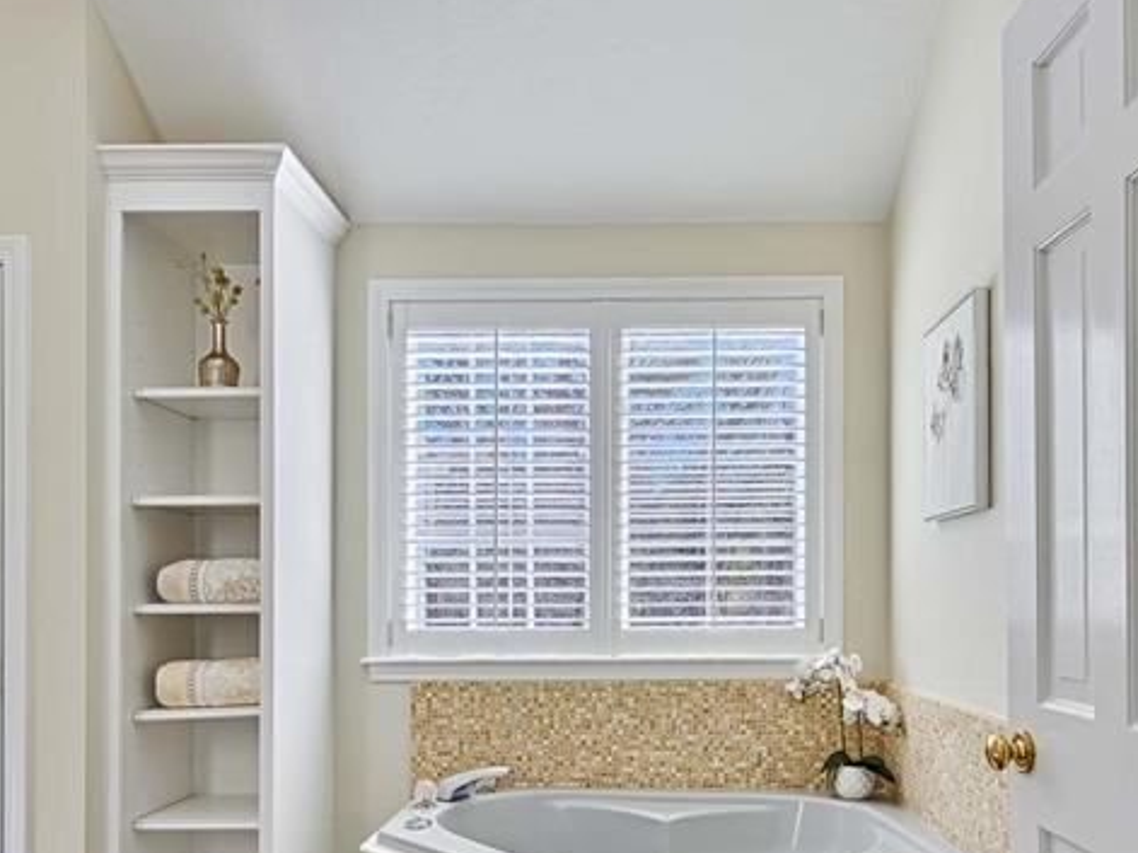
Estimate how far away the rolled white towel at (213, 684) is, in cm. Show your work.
Edges: (153, 686), (260, 683)
Real size ≈ 30.7 cm
Apparent size = sqrt((260 - 153)^2 + (686 - 683)^2) = 107 px
Focal length ≈ 1090 px
Depth = focal length * real size / apparent size = 1090 * 30.7 / 107 = 312.7 cm
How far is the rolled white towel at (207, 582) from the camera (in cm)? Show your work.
Edges: (154, 584), (261, 582)
Real size ≈ 30.4 cm
Apparent size = sqrt((261 - 154)^2 + (584 - 582)^2) = 107 px
Depth = focal length * real size / apparent size = 1090 * 30.4 / 107 = 309.7 cm
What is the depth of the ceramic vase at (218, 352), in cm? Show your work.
Edges: (219, 319), (218, 388)
Real size ≈ 20.7 cm
Apparent size = sqrt((219 - 218)^2 + (388 - 319)^2) = 69 px
Depth = focal length * real size / apparent size = 1090 * 20.7 / 69 = 327.0 cm
